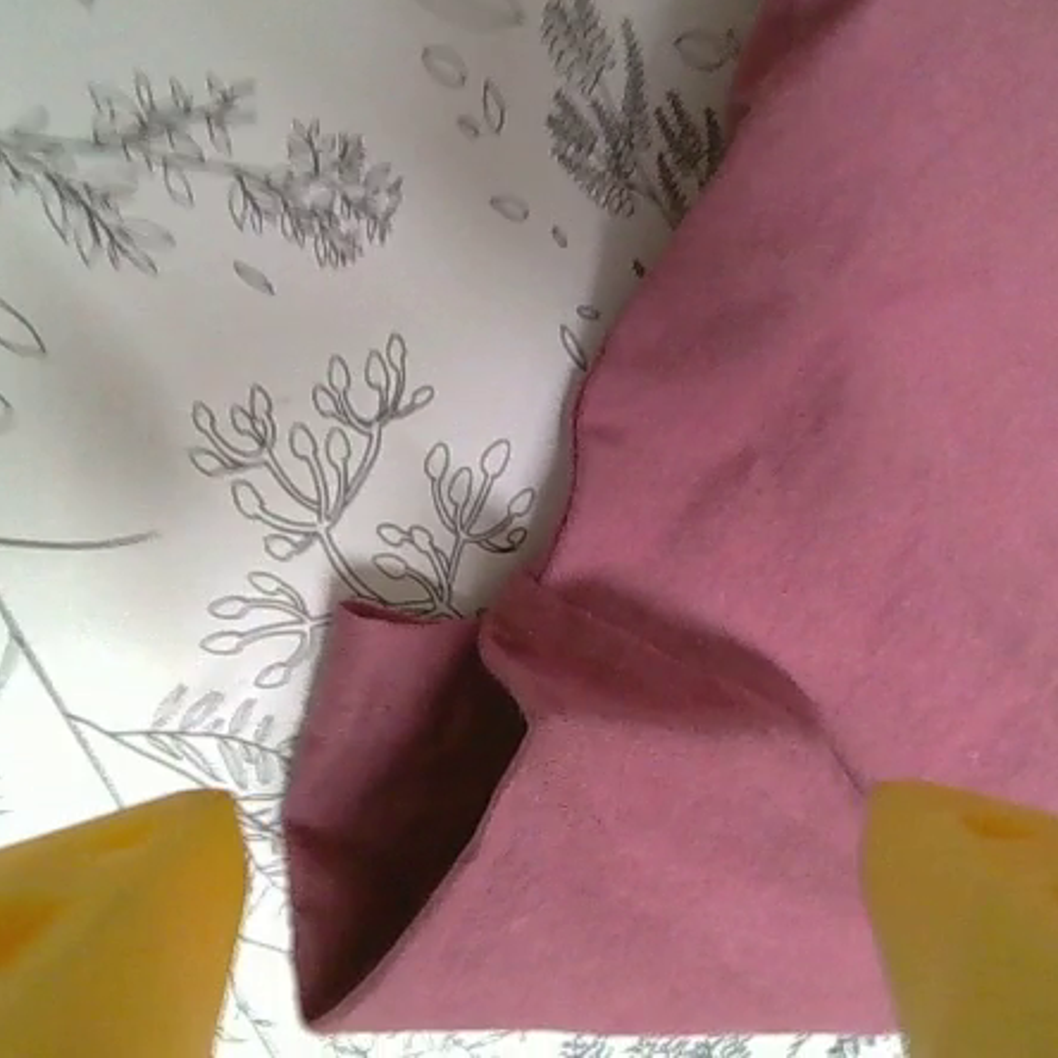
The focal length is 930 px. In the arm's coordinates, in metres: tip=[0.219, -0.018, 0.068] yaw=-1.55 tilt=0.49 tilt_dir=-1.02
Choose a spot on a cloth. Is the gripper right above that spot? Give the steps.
Cloth: pixel (928, 508)
Where the gripper would land: (401, 644)
Offset right in the image ≈ 0.109 m
Offset up in the image ≈ 0.010 m
Image right, in the arm's axes = (cos(yaw), sin(yaw)) = (cos(-1.55), sin(-1.55)) = (0.021, -1.000)
Image up, in the arm's axes = (-sin(yaw), cos(yaw)) = (1.000, 0.021)
Move = offset right × image right + offset up × image up = 0.109 × (0.021, -1.000) + 0.010 × (1.000, 0.021) = (0.012, -0.109) m
Goal = tip + move = (0.219, -0.018) + (0.012, -0.109) = (0.231, -0.127) m
Length of the move = √(0.012² + (-0.109)²) = 0.110 m
Lined up (within 0.02 m)? 0.110 ≥ 0.02, so no
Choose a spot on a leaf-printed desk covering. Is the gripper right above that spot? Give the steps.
Leaf-printed desk covering: pixel (208, 249)
Where the gripper would land: (401, 644)
Offset right in the image ≈ -0.023 m
Offset up in the image ≈ 0.059 m
Image right, in the arm's axes = (cos(yaw), sin(yaw)) = (cos(-1.55), sin(-1.55)) = (0.021, -1.000)
Image up, in the arm's axes = (-sin(yaw), cos(yaw)) = (1.000, 0.021)
Move = offset right × image right + offset up × image up = -0.023 × (0.021, -1.000) + 0.059 × (1.000, 0.021) = (0.059, 0.024) m
Goal = tip + move = (0.219, -0.018) + (0.059, 0.024) = (0.278, 0.006) m
Length of the move = √(0.059² + 0.024²) = 0.064 m
Lined up (within 0.02 m)? 0.064 ≥ 0.02, so no
